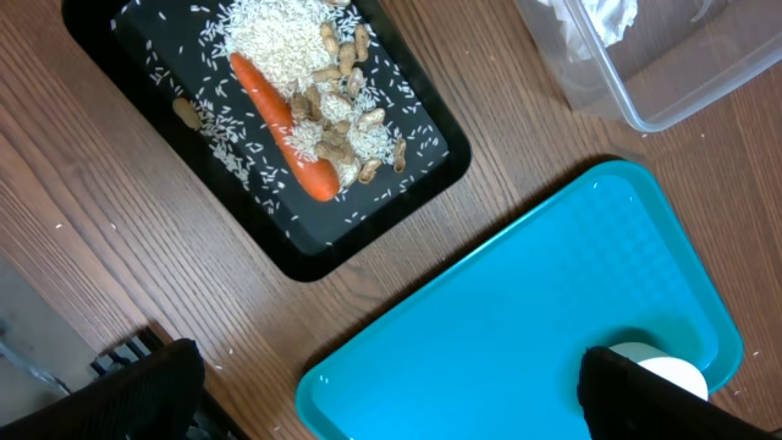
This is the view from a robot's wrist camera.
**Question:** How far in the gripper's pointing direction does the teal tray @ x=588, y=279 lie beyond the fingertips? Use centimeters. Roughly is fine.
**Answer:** Around 26 cm to go.

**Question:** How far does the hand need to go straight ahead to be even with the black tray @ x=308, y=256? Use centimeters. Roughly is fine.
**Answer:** 25 cm.

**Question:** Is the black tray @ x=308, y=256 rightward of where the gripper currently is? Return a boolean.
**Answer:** false

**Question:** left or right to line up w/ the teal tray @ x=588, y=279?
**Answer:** Easy: right.

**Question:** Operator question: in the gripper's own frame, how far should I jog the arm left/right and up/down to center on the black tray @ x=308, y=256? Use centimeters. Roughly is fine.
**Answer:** Move the gripper 8 cm to the left and 12 cm down.

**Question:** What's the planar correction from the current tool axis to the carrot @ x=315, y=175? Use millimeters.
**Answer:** To center the carrot @ x=315, y=175 on the tool axis, the gripper moves 62 mm to the left and 37 mm down.

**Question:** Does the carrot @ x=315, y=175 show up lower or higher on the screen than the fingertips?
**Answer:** The carrot @ x=315, y=175 is higher in the photo.

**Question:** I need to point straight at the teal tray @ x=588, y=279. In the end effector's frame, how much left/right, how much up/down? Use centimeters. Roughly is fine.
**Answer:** The alignment correction needed for the teal tray @ x=588, y=279 in the tool frame is 20 cm to the right and 16 cm down.

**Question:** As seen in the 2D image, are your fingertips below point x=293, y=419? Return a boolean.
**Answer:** False.

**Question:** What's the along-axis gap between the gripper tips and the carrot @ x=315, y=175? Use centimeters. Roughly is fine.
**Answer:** 24 cm more.

